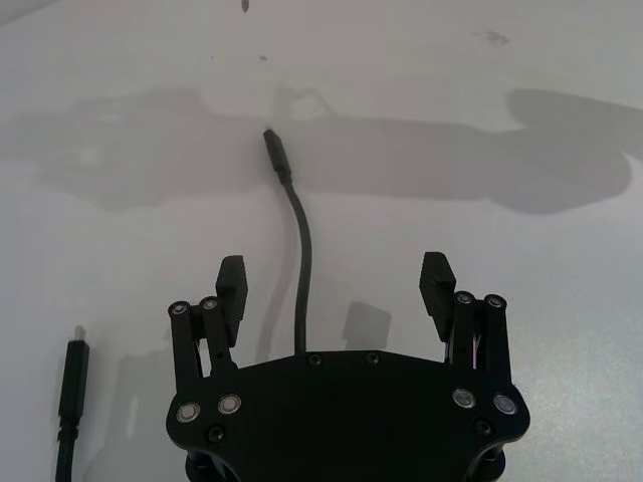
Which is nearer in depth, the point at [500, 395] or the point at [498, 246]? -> the point at [500, 395]
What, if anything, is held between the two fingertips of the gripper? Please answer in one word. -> Nothing
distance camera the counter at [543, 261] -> 242 millimetres
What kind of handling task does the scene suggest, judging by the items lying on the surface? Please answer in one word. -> Cabling
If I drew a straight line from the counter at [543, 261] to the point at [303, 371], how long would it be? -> 195 millimetres
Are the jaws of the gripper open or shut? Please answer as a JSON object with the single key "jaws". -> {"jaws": "open"}
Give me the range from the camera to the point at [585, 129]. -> 305 millimetres
